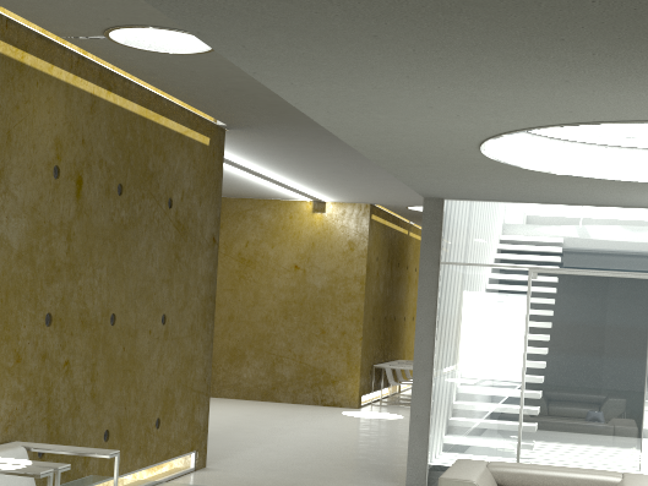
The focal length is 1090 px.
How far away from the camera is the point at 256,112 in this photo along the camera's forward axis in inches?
380

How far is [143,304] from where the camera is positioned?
29.7ft

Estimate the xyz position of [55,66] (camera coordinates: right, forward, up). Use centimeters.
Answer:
(-178, 753, 116)

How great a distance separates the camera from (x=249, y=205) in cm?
1795

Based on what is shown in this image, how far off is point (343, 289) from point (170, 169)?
825 cm

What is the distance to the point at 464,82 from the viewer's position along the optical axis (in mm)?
4869

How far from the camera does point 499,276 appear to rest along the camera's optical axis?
9.79 m

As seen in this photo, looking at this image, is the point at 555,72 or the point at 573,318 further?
the point at 573,318

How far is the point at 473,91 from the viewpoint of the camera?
16.5 feet

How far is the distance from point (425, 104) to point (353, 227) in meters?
12.0

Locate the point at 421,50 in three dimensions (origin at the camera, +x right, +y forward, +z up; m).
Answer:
(0.39, 4.34, 0.75)

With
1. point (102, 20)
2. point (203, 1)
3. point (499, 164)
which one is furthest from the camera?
point (499, 164)

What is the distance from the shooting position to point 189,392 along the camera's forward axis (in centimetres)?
1010

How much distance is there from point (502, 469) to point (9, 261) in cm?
366

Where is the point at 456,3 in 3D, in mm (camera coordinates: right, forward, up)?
(439, 3640, 790)

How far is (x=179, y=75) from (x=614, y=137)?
322cm

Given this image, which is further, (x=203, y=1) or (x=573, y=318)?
(x=573, y=318)

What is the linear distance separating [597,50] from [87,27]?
3.88 metres

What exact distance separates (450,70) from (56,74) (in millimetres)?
3728

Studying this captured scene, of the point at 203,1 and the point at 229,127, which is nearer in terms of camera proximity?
the point at 203,1

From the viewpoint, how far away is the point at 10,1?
6547 millimetres

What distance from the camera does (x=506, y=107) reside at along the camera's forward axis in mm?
5364

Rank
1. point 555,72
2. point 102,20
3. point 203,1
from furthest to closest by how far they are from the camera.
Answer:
point 102,20 > point 555,72 > point 203,1
